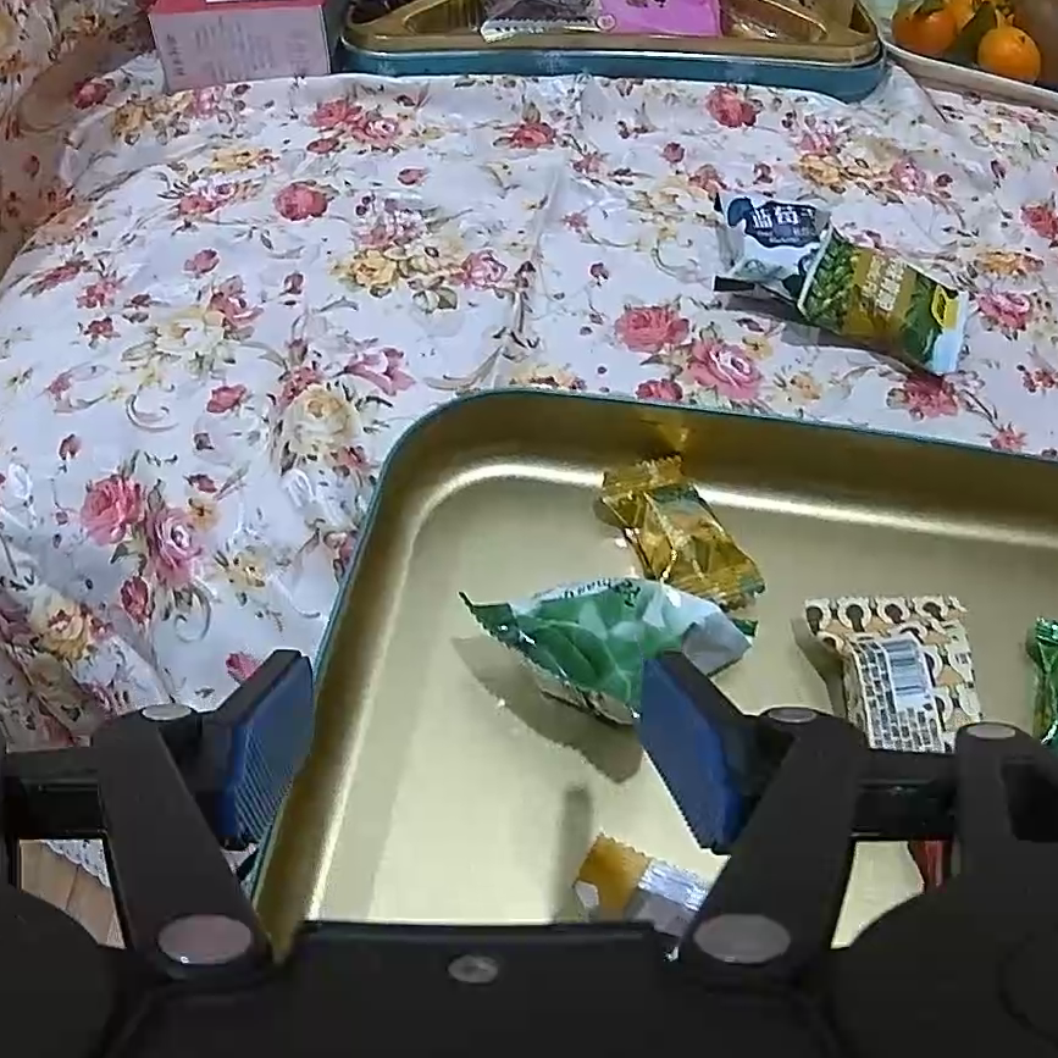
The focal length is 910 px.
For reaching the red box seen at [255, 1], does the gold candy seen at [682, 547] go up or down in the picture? up
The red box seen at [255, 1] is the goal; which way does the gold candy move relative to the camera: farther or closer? farther
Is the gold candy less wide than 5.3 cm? Yep.
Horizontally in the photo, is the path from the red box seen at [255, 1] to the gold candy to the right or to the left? right
